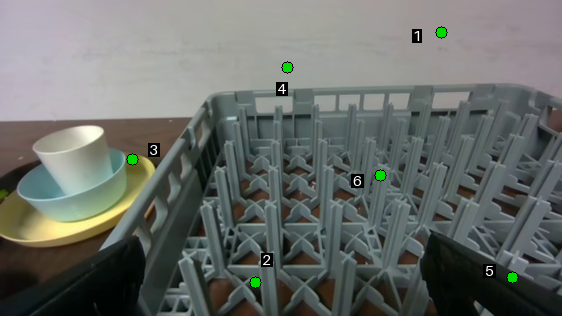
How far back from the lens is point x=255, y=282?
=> 258 mm.
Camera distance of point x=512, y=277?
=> 64 mm.
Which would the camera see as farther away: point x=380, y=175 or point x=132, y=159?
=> Point x=132, y=159.
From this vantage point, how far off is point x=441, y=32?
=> 516 mm.
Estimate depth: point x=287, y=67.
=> 569 mm.
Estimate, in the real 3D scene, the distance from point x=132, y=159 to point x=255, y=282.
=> 308 mm.
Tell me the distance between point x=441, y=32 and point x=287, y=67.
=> 289 mm.
